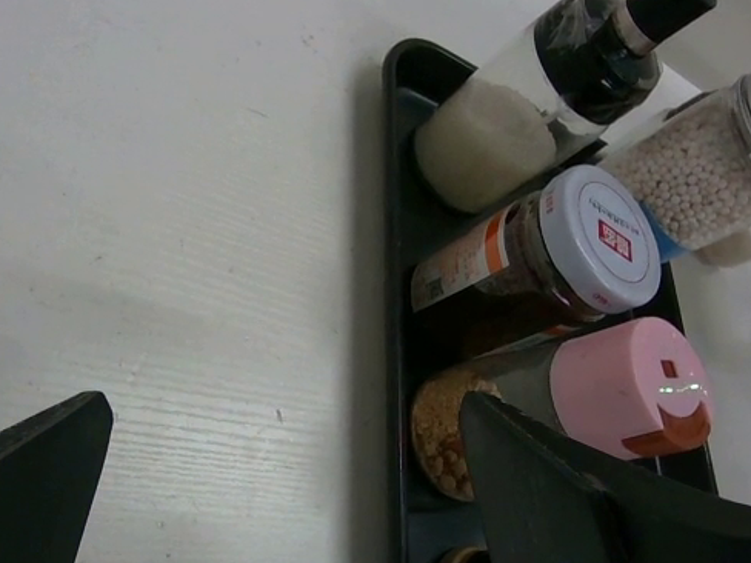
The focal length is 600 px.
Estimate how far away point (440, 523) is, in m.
0.27
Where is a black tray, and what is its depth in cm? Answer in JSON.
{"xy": [430, 523], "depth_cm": 26.7}
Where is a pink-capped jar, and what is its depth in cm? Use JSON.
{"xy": [622, 388], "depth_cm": 19.4}
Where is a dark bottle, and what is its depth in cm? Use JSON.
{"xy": [584, 65], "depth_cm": 25.5}
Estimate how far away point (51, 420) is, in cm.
12.3
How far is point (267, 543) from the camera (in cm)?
22.6
